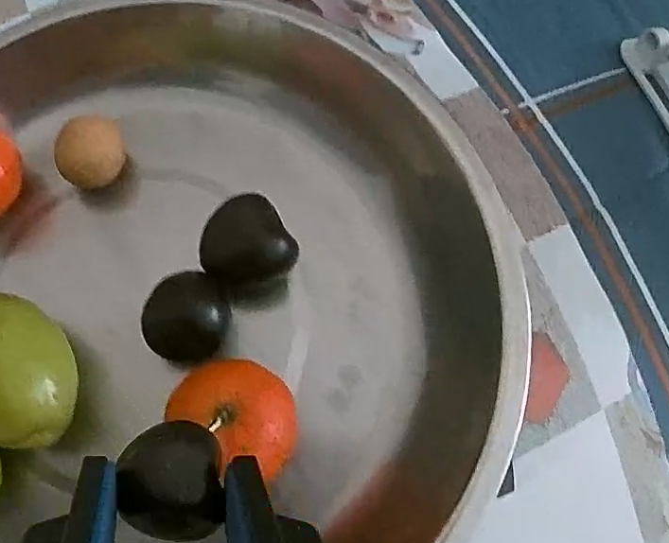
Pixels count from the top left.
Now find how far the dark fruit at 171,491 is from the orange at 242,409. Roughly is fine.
0.04 m
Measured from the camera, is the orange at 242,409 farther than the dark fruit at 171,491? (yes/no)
yes
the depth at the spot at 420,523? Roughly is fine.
0.14 m
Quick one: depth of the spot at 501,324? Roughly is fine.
0.15 m
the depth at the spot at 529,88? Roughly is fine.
0.22 m
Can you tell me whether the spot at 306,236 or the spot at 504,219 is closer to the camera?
the spot at 504,219
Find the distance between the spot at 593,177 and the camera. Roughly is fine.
0.21 m
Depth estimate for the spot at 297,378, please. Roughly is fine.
0.17 m
